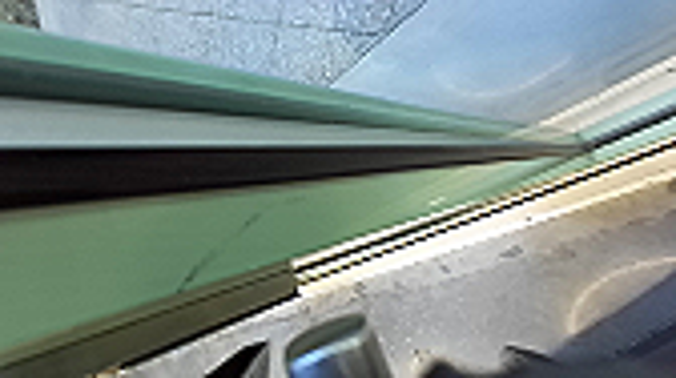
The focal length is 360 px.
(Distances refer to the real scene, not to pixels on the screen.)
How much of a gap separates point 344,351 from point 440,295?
3.360 feet

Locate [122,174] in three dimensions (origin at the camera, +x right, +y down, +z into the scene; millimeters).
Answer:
(-64, -4, 108)

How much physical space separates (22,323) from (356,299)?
1216 mm

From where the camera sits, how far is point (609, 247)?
0.799m

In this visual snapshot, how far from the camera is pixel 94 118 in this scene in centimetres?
11.0

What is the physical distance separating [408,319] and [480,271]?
299 mm

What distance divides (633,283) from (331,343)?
0.926m

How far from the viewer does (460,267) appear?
102.0 centimetres

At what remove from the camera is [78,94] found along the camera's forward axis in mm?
112

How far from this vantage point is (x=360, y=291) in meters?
1.263

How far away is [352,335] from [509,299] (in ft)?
3.145

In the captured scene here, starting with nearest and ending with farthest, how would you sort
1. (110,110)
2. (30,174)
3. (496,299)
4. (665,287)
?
1. (30,174)
2. (110,110)
3. (665,287)
4. (496,299)

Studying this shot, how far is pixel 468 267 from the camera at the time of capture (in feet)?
3.294

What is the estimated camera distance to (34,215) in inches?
3.75

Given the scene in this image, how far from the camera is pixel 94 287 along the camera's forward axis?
0.137 meters

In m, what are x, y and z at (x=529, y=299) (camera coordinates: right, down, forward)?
(0.482, 0.279, 0.913)

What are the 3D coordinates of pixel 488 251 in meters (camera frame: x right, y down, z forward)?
(0.403, 0.166, 0.966)

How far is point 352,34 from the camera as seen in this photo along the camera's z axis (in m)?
0.997

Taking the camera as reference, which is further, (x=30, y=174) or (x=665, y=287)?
(x=665, y=287)

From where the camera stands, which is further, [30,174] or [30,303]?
[30,303]

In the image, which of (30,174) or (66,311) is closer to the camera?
(30,174)

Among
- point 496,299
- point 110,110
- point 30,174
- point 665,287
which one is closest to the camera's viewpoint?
point 30,174

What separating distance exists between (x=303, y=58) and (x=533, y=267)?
0.847 m
